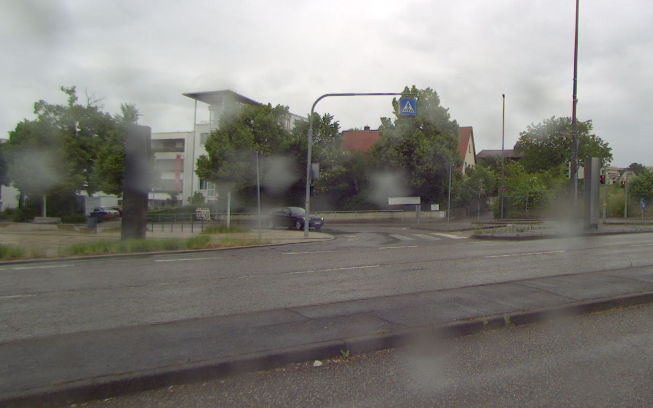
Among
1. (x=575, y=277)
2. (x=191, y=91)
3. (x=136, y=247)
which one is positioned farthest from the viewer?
(x=191, y=91)

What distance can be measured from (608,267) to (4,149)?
62.8m

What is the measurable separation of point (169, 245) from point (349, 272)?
6639 millimetres

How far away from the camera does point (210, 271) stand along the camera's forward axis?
30.9ft

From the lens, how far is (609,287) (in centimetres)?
679

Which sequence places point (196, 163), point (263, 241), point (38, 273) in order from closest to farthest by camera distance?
point (38, 273), point (263, 241), point (196, 163)

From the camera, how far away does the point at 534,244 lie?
13816 millimetres

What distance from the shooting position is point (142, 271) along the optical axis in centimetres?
940

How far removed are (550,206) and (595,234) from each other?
25454 mm

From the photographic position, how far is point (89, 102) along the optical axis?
62956 mm

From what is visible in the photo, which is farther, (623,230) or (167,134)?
(167,134)

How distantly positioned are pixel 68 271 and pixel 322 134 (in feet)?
189

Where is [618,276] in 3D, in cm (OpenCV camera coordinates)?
(455, 109, 745)

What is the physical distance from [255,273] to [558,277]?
5078 millimetres

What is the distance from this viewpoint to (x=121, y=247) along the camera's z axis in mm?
13547

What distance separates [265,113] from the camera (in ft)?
162

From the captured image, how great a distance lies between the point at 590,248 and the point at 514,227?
660 cm

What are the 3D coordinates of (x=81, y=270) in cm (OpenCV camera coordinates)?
(-435, 114, 943)

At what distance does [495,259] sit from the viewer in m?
10.5

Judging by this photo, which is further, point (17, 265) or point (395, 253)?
point (395, 253)

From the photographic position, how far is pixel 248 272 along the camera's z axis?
907 centimetres

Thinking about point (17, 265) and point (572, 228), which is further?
point (572, 228)

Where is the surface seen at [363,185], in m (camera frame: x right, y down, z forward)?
(3.58, -1.75, 47.55)
